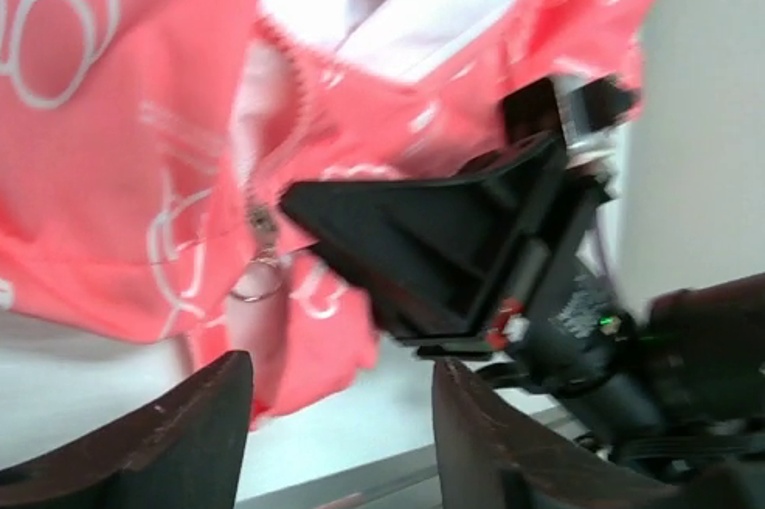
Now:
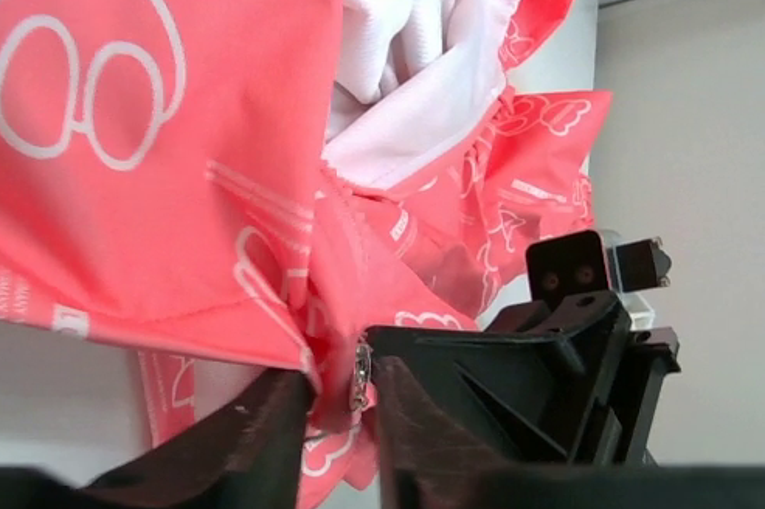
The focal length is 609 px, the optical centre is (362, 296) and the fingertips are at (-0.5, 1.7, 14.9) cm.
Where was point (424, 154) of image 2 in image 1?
[457, 38]
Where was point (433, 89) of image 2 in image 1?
out of view
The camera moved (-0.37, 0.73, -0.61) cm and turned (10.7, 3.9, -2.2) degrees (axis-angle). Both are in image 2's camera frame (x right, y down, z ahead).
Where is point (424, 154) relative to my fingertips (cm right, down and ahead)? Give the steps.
Same point in image 1: (457, 38)
Lens distortion: small, but there's too little parallax to triangulate reliably
Depth by eye ≈ 29.1 cm
Right of the camera = (x - centre x) · depth / focal length = (424 - 362) · 29.1 / 609 = 3.0 cm
Down from the camera = (y - centre y) · depth / focal length = (154 - 296) · 29.1 / 609 = -6.8 cm
From the fingertips = (right, down, depth) - fingertips = (3.0, -6.8, 29.1) - (-0.5, 1.7, 14.9) = (3.5, -8.5, 14.2) cm
Between the fingers? no
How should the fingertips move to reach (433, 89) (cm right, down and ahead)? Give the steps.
Same point in image 1: out of view, so can't triangulate
Depth by eye ≈ 28.3 cm
Right of the camera = (x - centre x) · depth / focal length = (433 - 362) · 28.3 / 609 = 3.3 cm
Down from the camera = (y - centre y) · depth / focal length = (89 - 296) · 28.3 / 609 = -9.6 cm
From the fingertips = (right, down, depth) - fingertips = (3.3, -9.6, 28.3) - (-0.5, 1.7, 14.9) = (3.8, -11.3, 13.4) cm
Between the fingers? no
